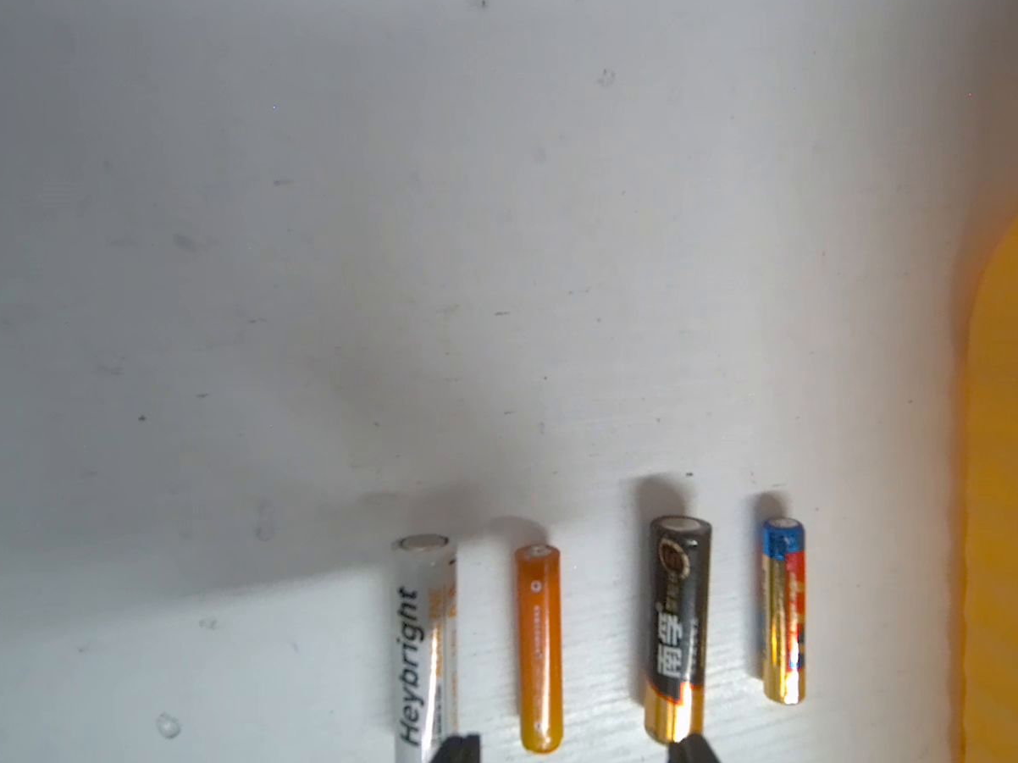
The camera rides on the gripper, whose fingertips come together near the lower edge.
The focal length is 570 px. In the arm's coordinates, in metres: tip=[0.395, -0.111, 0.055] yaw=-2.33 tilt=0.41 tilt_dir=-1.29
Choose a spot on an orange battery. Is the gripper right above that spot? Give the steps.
Orange battery: at (539, 643)
Where the gripper would land: (547, 658)
Offset right in the image ≈ -0.001 m
Offset up in the image ≈ 0.004 m
Image right, in the arm's axes = (cos(yaw), sin(yaw)) = (cos(-2.33), sin(-2.33)) = (-0.688, -0.725)
Image up, in the arm's axes = (-sin(yaw), cos(yaw)) = (0.725, -0.688)
Move = offset right * image right + offset up * image up = -0.001 * (-0.688, -0.725) + 0.004 * (0.725, -0.688) = (0.004, -0.002) m
New position = tip + move = (0.395, -0.111) + (0.004, -0.002) = (0.399, -0.113) m
Length of the move = sqrt(0.004^2 + (-0.002)^2) = 0.004 m
Lined up (within 0.02 m)? 0.004 < 0.02, so yes
